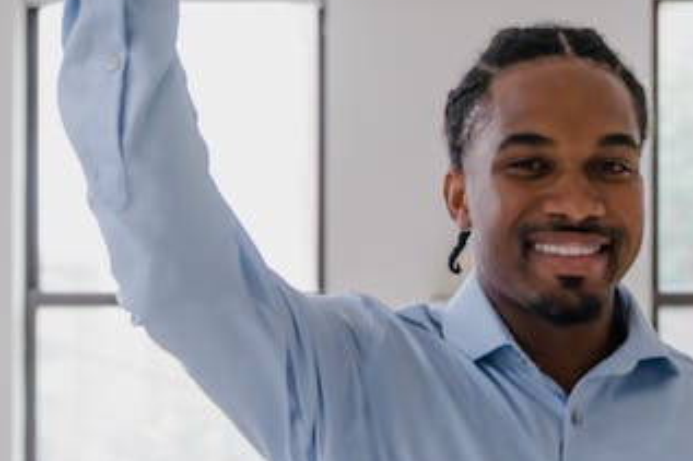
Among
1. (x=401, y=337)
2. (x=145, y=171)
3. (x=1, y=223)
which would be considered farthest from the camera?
(x=1, y=223)

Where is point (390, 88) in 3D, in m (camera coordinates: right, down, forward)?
(0.15, -0.48, 7.44)

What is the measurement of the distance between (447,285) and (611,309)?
5.86m

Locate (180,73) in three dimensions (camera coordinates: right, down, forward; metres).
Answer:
(-0.09, -0.09, 1.24)

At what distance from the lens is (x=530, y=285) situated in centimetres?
149

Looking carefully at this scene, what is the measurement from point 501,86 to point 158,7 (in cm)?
40

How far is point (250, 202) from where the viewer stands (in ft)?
25.1

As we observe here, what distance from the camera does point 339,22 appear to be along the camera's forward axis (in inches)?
292

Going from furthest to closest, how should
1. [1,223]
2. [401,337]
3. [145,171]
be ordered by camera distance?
[1,223], [401,337], [145,171]

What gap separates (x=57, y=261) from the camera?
25.0ft

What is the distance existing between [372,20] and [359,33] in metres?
0.06

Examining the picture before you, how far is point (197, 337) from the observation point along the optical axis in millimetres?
1286

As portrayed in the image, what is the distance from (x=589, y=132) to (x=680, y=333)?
6.20 metres

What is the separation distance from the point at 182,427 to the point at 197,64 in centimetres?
125

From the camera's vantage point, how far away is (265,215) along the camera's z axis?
762 cm

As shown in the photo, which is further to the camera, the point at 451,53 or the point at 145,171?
the point at 451,53

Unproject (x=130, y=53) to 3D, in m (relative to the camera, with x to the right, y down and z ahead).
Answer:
(-0.12, -0.10, 1.20)

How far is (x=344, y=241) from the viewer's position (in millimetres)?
7437

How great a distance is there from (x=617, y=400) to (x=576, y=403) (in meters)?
0.04

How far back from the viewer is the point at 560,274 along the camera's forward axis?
1483 mm

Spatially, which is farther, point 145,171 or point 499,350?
point 499,350

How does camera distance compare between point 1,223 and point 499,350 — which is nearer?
point 499,350

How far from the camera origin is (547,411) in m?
1.51
